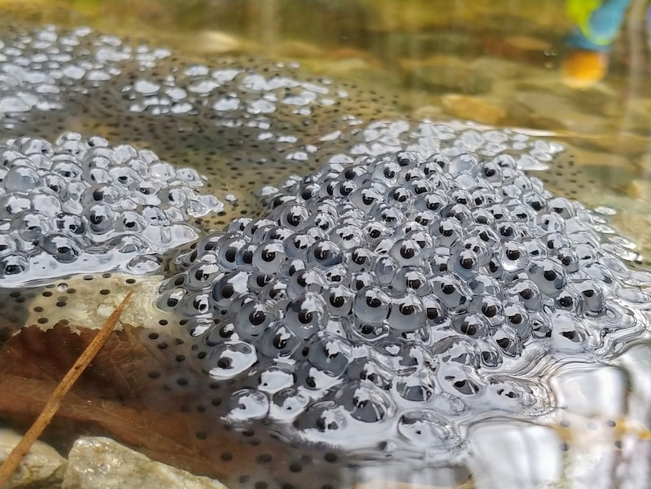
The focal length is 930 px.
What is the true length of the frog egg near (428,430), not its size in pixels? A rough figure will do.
1 cm.
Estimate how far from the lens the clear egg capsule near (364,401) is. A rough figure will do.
14 cm.
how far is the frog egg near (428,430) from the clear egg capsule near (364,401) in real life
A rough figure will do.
1 cm.
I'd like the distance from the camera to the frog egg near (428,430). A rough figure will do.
14 cm.
